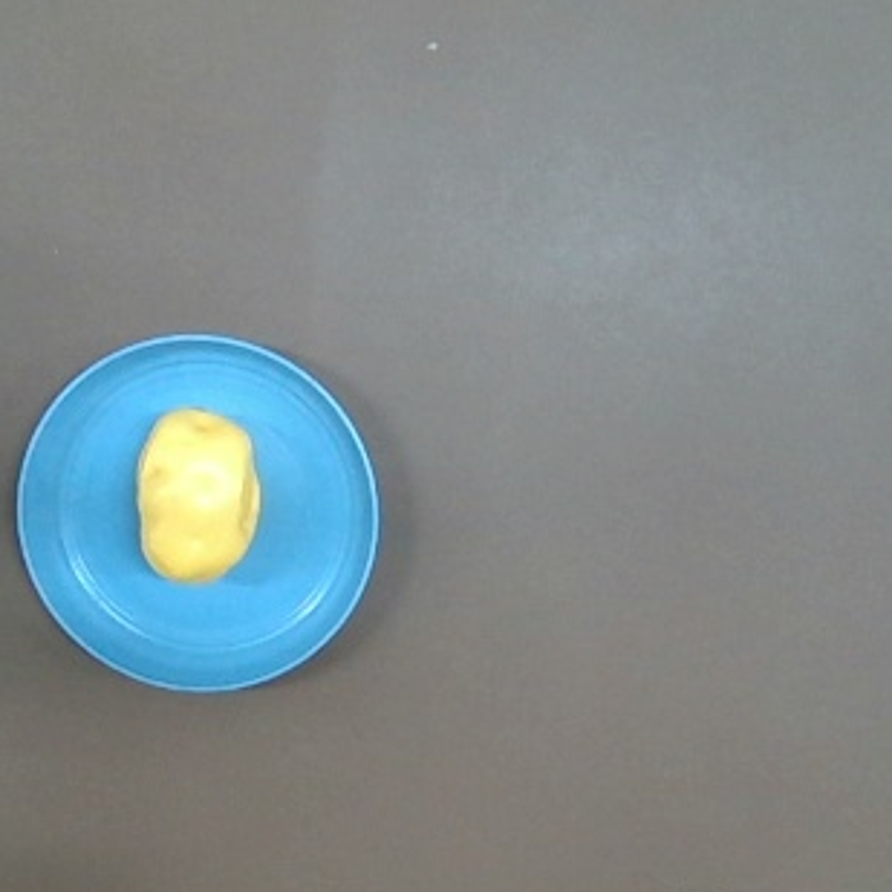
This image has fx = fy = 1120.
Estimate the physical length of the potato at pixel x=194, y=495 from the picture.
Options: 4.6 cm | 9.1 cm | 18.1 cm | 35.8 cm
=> 9.1 cm
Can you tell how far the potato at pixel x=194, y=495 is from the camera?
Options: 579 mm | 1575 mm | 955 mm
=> 579 mm
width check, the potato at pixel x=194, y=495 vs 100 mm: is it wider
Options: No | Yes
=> No
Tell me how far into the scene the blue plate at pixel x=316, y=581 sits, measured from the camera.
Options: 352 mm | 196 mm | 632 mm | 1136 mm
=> 632 mm
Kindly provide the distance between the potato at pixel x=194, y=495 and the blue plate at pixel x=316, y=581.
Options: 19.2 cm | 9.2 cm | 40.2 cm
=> 9.2 cm
